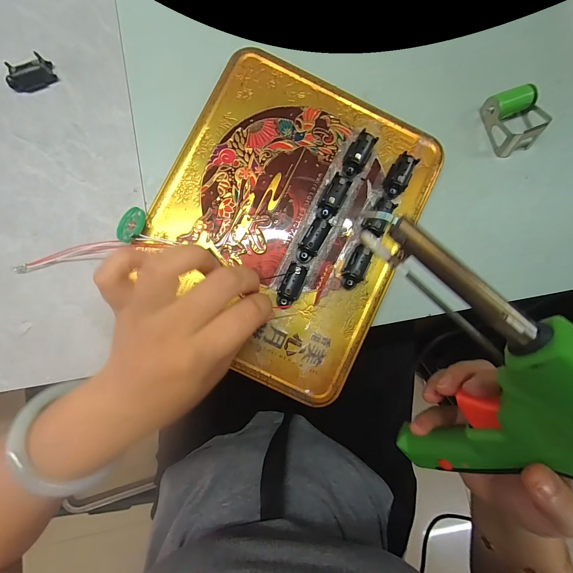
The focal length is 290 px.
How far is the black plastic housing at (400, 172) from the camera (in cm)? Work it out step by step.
Opposite edges: (409, 154), (388, 198)
Actual size ≈ 3.8 cm
Size in the image = √((409 − 388)² + (198 − 154)²) = 49 px
Distance from the camera = focal length × actual size / size in the image = 290 × 3.8 / 49 = 22.5 cm
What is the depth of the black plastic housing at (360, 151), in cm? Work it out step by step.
Opposite edges: (368, 133), (346, 177)
Actual size ≈ 3.9 cm
Size in the image = √((368 − 346)² + (177 − 133)²) = 49 px
Distance from the camera = focal length × actual size / size in the image = 290 × 3.9 / 49 = 23.1 cm
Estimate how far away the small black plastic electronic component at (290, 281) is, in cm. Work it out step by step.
Opposite edges: (301, 265), (281, 306)
Actual size ≈ 3.4 cm
Size in the image = √((301 − 281)² + (306 − 265)²) = 46 px
Distance from the camera = focal length × actual size / size in the image = 290 × 3.4 / 46 = 21.4 cm
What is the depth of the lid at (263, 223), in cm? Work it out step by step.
Opposite edges: (367, 103), (234, 369)
Actual size ≈ 23.1 cm
Size in the image = √((367 − 234)² + (369 − 103)²) = 297 px
Distance from the camera = focal length × actual size / size in the image = 290 × 23.1 / 297 = 22.6 cm
